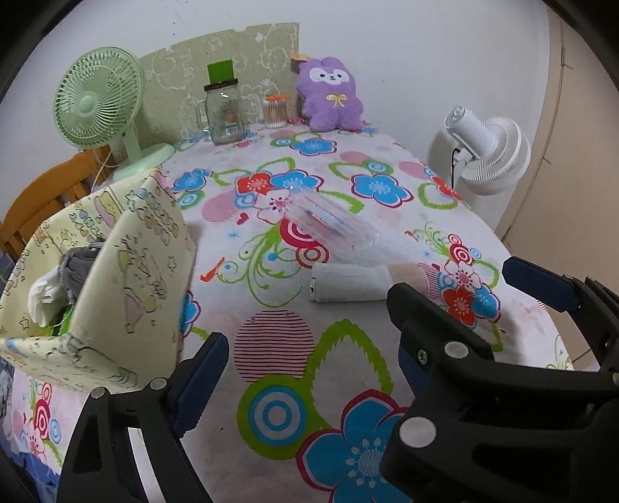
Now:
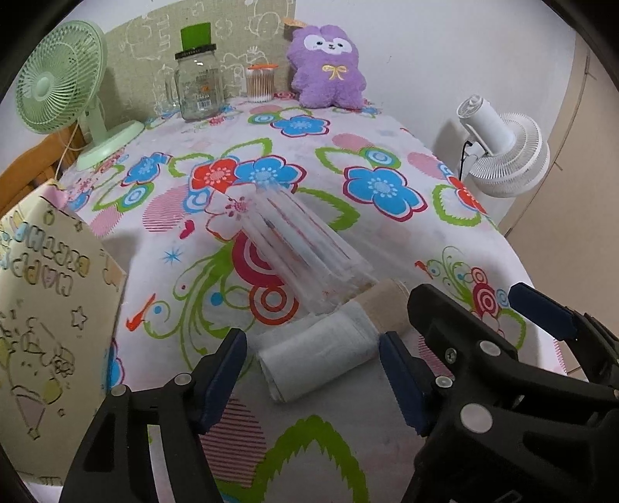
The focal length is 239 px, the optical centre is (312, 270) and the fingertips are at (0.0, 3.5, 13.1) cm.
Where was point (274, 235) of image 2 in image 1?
[311, 218]
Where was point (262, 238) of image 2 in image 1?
[301, 220]
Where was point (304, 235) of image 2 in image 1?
[334, 215]
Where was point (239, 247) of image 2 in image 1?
[284, 227]
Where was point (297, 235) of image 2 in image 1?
[330, 216]
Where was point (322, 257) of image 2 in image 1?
[349, 226]
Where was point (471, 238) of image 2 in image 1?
[448, 216]
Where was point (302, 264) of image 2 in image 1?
[333, 232]
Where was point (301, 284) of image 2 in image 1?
[334, 243]
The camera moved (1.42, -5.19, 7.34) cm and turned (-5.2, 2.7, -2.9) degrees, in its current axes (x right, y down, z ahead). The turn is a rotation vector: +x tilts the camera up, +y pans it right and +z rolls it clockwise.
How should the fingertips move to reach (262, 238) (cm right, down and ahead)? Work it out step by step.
Match in image 1: (301, 220)
Lens distortion: small
Without the rotation = (301, 220) rotated by (5.2, -2.7, 2.9) degrees = (292, 196)
Shift in y = 196 - 238 = -42 px
Pixels from centre = 196 - 270 = -74 px
Depth = (focal length × move down - pixels from centre × move ahead) / shift = (239 × (-5.19) - (-74) × 7.34) / (-42) = (-1240.41 - (-543.16)) / (-42) = -697.25 / (-42) = 16.6 cm
Right of the camera = (x - centre x) × depth / focal length = (262 - 312) × 16.6 / 239 = -3.5 cm
Down from the camera = (y - centre y) × depth / focal length = (238 - 270) × 16.6 / 239 = -2.2 cm
Offset = (right, down, depth) - fingertips = (-3.5, -2.2, 16.6) - (0.0, 3.5, 13.1) = (-3.5, -5.7, 3.5) cm
Between the fingers? no
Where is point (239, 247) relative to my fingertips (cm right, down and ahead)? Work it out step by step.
Match in image 1: (284, 227)
Lens distortion: small
Without the rotation = (284, 227) rotated by (5.2, -2.7, 2.9) degrees = (275, 202)
Shift in y = 202 - 247 = -45 px
Pixels from centre = 202 - 270 = -68 px
Depth = (focal length × move down - pixels from centre × move ahead) / shift = (239 × (-5.19) - (-68) × 7.34) / (-45) = (-1240.41 - (-499.12)) / (-45) = -741.29 / (-45) = 16.5 cm
Right of the camera ≈ -5.2 cm
Down from the camera ≈ -1.7 cm
Offset = (right, down, depth) - fingertips = (-5.2, -1.7, 16.5) - (0.0, 3.5, 13.1) = (-5.2, -5.2, 3.4) cm
Between the fingers? no
